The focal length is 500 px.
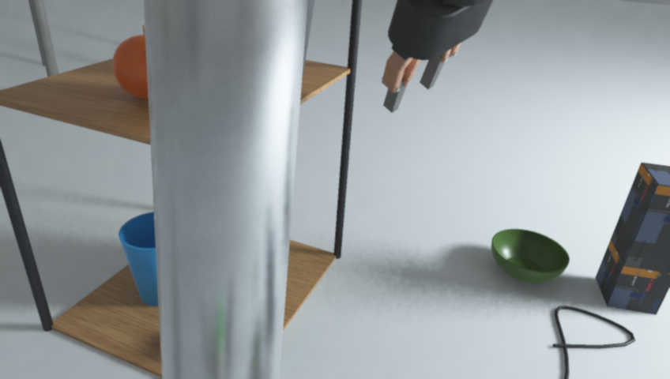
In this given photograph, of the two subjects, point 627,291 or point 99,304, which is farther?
point 627,291

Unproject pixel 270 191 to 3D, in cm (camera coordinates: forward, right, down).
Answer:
(23.1, -3.0, 0.1)

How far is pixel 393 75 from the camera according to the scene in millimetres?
462

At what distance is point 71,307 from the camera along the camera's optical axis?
0.678 m

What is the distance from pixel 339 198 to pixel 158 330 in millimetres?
311

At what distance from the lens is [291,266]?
2.573 feet

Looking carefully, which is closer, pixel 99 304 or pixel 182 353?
pixel 182 353

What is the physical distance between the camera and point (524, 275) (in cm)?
75.7

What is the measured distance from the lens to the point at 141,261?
2.094 feet

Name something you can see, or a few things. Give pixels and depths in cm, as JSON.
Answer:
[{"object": "bowl", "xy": [528, 255], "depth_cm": 84.3}, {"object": "box", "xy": [640, 245], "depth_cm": 69.7}]

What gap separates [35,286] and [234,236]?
1.653 ft

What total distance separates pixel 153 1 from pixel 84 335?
0.566 meters

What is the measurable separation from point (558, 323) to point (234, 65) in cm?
66.6

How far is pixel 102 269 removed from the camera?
2.488ft

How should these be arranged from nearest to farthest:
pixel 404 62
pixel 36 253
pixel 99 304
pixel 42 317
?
pixel 404 62 < pixel 42 317 < pixel 99 304 < pixel 36 253

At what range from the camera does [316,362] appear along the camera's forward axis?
628 millimetres

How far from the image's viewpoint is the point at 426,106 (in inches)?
59.27

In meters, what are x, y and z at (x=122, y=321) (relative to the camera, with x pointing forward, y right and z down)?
(0.661, -0.280, 0.174)
